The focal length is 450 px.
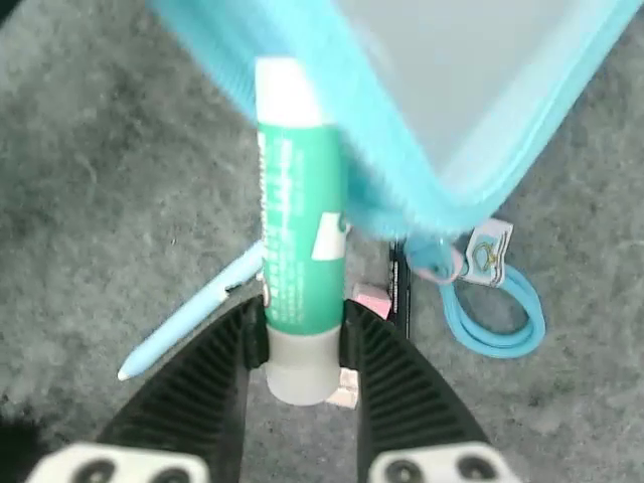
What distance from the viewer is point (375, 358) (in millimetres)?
105

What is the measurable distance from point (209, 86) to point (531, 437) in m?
0.244

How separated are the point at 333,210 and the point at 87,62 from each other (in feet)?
0.469

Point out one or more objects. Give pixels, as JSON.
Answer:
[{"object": "pink eraser", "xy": [368, 300]}]

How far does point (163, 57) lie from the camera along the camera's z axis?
0.186m

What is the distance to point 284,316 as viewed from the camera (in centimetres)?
11.6

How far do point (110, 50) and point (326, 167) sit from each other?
5.38 inches

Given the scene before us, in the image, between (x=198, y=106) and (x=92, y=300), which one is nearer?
(x=198, y=106)

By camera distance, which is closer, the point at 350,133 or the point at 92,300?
the point at 350,133

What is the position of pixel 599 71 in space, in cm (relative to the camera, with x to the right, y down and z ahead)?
(11.6, -7.4, 19.7)

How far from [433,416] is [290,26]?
3.09 inches

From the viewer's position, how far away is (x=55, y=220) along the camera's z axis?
204 mm

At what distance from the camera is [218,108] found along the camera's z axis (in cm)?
19.2

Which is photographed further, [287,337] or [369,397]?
[287,337]

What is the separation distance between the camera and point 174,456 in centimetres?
7.4

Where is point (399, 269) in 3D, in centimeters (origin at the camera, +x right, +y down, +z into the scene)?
(3.3, 1.3, 21.7)

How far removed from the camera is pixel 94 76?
18.7cm

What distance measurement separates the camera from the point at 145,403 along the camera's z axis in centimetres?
8.4
